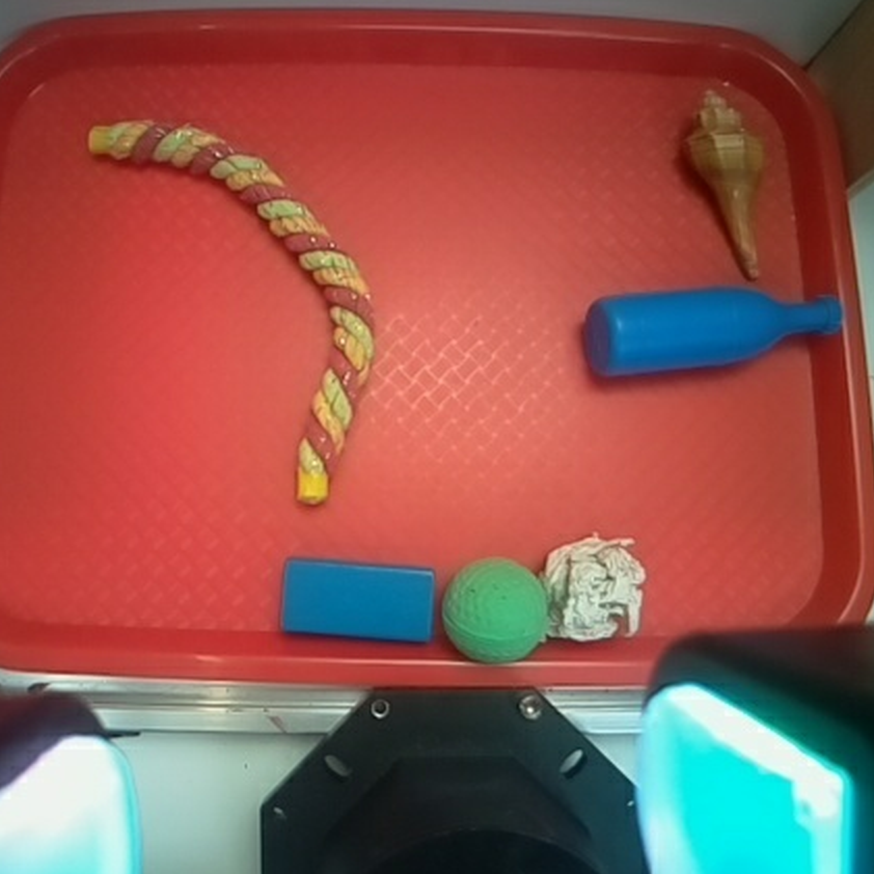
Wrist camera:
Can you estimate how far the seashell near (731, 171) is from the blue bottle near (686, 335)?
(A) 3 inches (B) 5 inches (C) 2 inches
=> A
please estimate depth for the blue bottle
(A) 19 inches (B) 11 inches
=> B
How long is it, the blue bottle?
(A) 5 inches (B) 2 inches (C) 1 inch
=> A
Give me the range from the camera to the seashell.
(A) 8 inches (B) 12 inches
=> B
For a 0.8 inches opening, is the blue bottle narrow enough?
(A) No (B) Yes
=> A
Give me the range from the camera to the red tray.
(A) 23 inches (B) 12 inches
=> B
